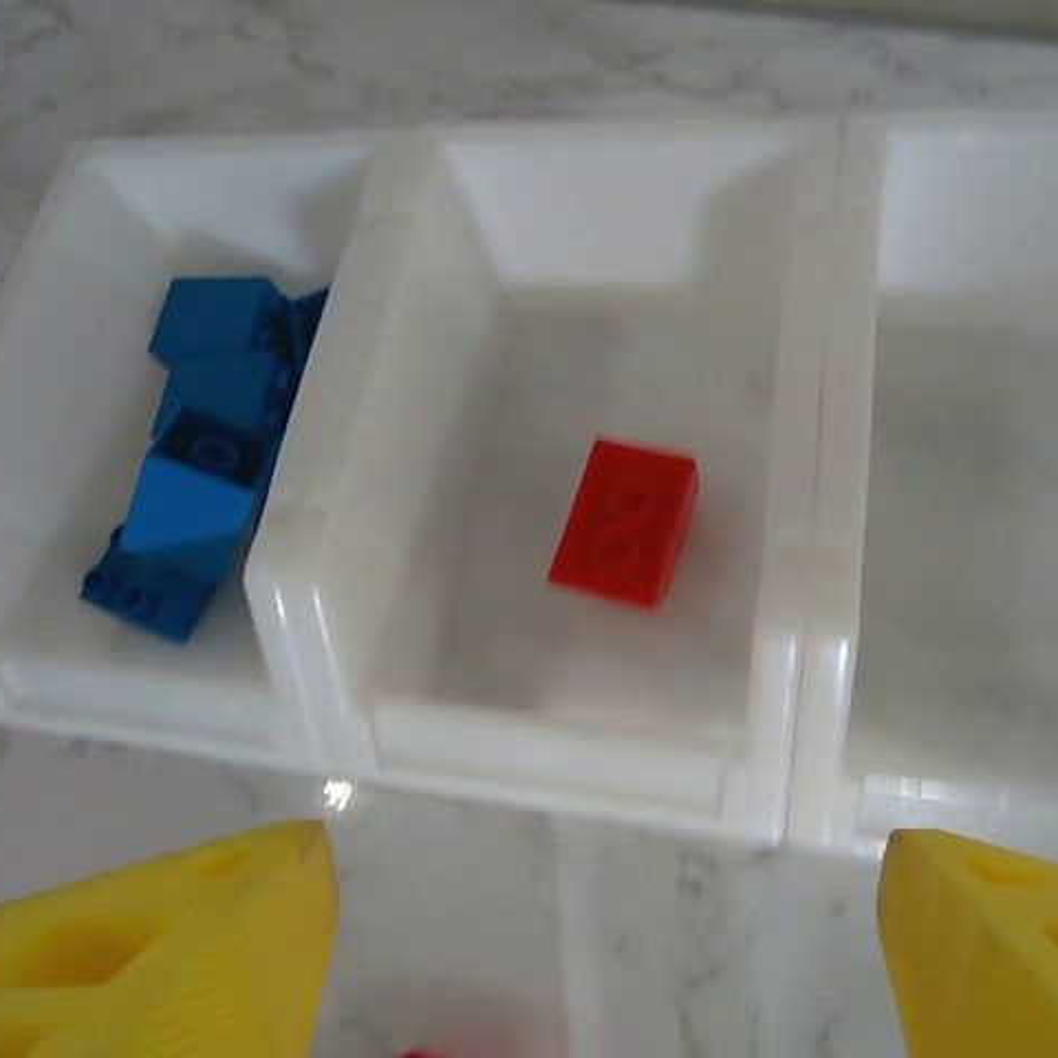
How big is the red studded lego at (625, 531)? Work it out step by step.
True size ≈ 4.7 cm
Edge pixels: (603, 597), (653, 448)
Apparent size = √((653 − 603)² + (597 − 448)²) = 157 px
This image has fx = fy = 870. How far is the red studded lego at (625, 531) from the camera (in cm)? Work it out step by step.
Distance = focal length × true size ÷ apparent size = 870 × 4.7 ÷ 157 = 26.0 cm
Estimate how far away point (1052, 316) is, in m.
0.275
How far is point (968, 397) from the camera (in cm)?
27.2
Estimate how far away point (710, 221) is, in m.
0.258
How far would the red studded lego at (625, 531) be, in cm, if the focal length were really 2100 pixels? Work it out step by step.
Distance = focal length × true size ÷ apparent size = 2100 × 4.7 ÷ 157 = 62.9 cm
